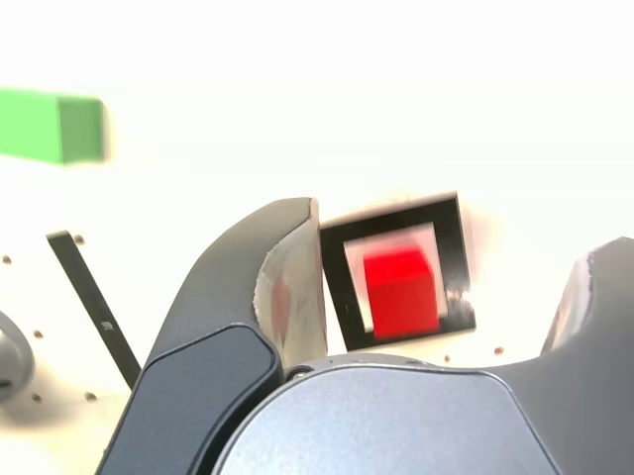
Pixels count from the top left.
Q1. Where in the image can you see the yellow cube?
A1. I can't tell, because I don't see any yellow cube.

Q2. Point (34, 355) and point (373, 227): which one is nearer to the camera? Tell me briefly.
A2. For point (34, 355) versus point (373, 227), closer to the camera is point (373, 227).

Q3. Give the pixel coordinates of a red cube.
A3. (400, 293)

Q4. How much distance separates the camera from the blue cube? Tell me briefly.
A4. I can't answer that: there isn't a blue cube in the photo.

